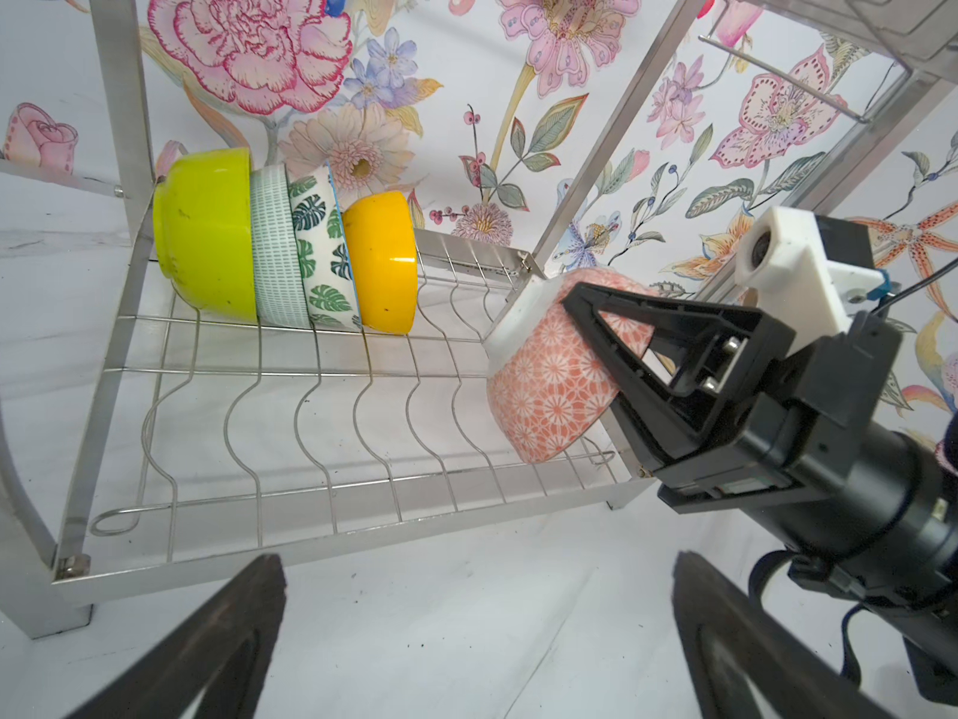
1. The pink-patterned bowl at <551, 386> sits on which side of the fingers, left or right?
right
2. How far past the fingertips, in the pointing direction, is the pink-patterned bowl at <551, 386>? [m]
0.100
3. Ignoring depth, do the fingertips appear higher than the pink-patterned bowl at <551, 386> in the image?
no
